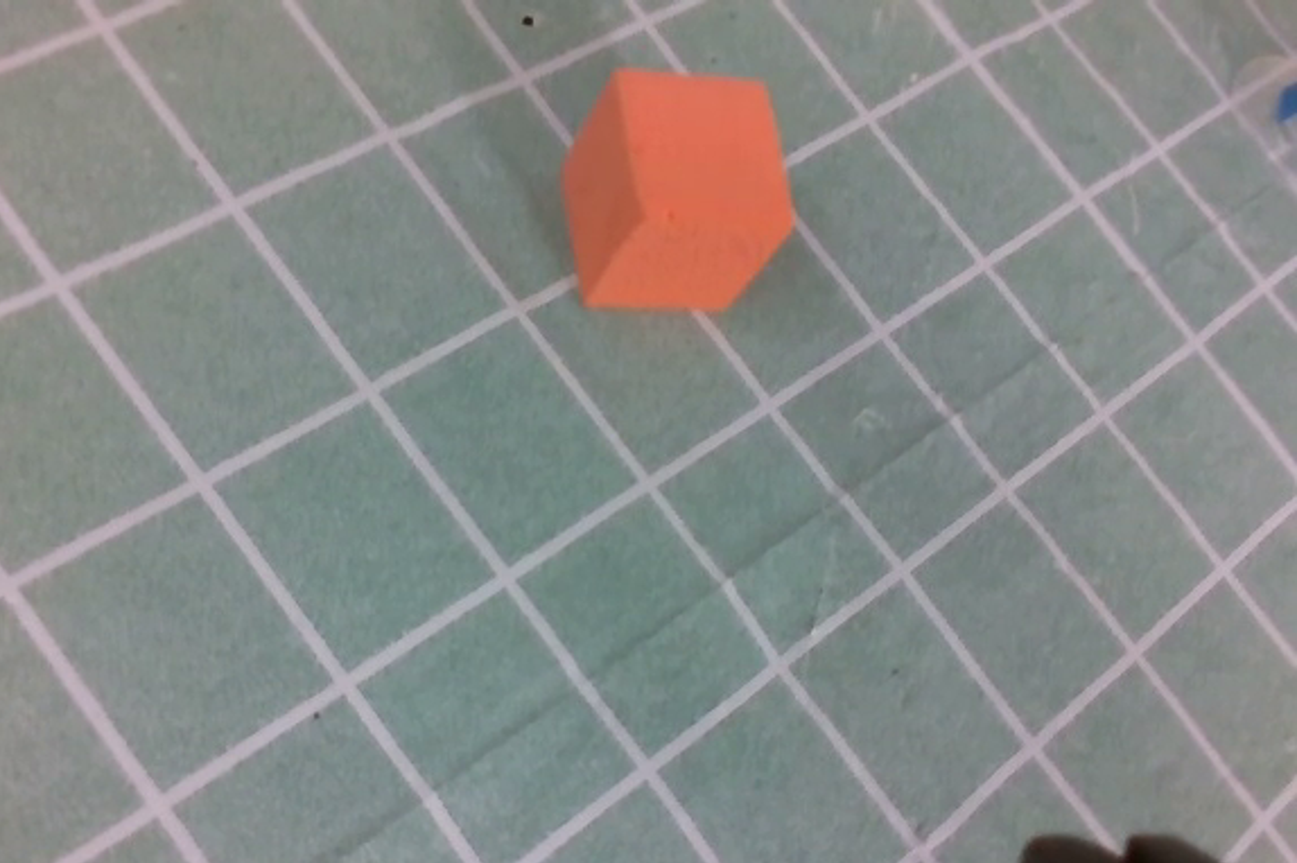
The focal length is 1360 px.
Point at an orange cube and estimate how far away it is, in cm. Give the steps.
Pixel: (674, 195)
Endpoints: (672, 308), (686, 74)
Size in the image = √((686 − 672)² + (308 − 74)²) = 234 px
Real size ≈ 5.1 cm
Distance = focal length × real size / size in the image = 1360 × 5.1 / 234 = 29.6 cm
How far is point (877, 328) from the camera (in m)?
0.339
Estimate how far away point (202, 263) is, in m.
0.284
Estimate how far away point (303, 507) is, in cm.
27.4
